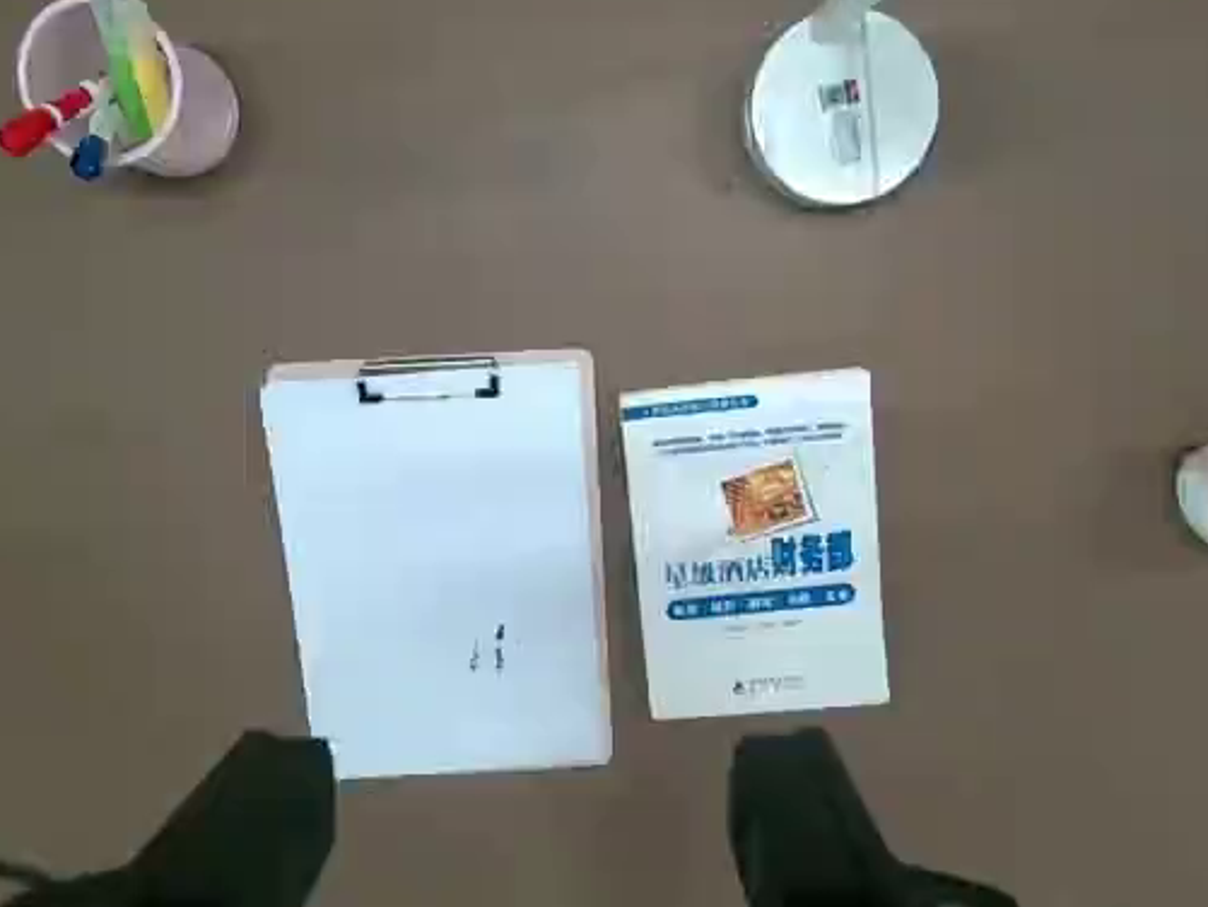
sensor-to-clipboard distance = 0.658m
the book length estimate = 0.241m
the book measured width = 0.168m
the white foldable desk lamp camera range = 0.581m
